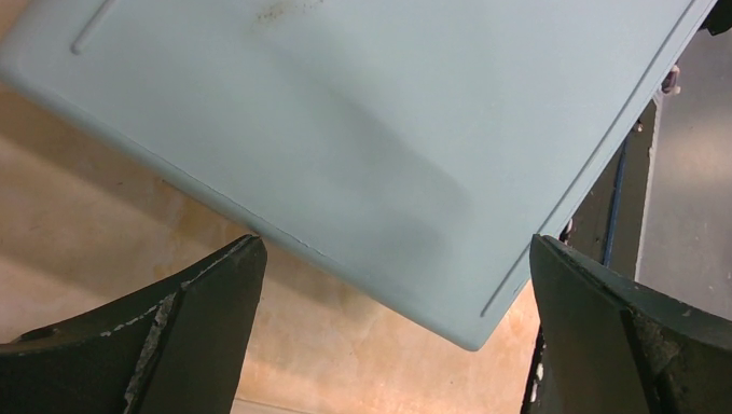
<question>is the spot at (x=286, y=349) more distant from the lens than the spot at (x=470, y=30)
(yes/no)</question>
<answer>Yes.</answer>
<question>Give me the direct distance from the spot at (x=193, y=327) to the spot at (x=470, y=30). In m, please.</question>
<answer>0.12m.</answer>
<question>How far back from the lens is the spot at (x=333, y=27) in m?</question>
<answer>0.14m.</answer>
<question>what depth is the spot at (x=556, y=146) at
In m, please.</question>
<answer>0.18m.</answer>
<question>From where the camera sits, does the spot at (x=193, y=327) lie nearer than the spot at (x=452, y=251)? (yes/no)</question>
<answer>Yes.</answer>
